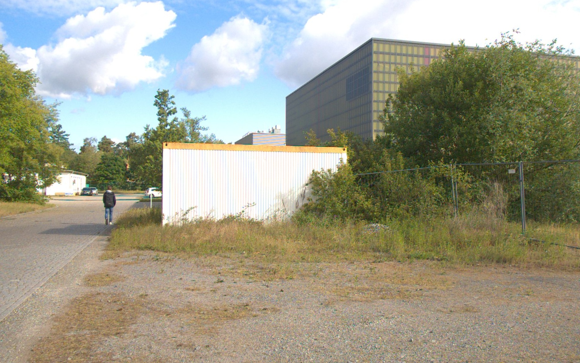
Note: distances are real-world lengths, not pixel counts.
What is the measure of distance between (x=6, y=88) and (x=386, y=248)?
28.6 meters

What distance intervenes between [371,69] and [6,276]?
28.1 m

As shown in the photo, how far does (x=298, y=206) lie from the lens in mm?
17808

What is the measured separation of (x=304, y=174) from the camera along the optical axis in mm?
17942

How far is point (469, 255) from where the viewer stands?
11.1 m

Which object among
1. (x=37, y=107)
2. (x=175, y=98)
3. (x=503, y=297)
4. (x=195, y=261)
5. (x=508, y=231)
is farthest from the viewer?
(x=175, y=98)

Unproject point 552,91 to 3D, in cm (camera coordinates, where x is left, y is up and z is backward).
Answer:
(-909, 298, -1835)

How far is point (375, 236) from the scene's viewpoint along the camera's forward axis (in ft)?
47.7

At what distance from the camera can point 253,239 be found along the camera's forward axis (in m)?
13.6

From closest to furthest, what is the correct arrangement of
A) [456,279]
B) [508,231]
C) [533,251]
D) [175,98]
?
1. [456,279]
2. [533,251]
3. [508,231]
4. [175,98]

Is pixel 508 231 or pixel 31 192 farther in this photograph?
pixel 31 192

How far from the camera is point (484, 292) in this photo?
7.67m

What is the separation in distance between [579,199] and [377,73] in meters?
18.6

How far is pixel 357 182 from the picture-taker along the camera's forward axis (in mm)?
19863

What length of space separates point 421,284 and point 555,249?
459cm

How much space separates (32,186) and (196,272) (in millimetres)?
35990

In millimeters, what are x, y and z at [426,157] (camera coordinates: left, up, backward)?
(-5380, 904, -21083)

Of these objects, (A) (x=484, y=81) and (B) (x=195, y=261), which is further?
(A) (x=484, y=81)

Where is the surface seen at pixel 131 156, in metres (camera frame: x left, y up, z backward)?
(20.60, 3.04, -70.65)

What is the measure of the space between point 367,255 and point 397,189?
6.31 metres

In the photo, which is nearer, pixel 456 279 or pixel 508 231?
pixel 456 279

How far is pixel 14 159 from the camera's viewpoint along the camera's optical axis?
38.8 meters

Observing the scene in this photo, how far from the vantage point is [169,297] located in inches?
295
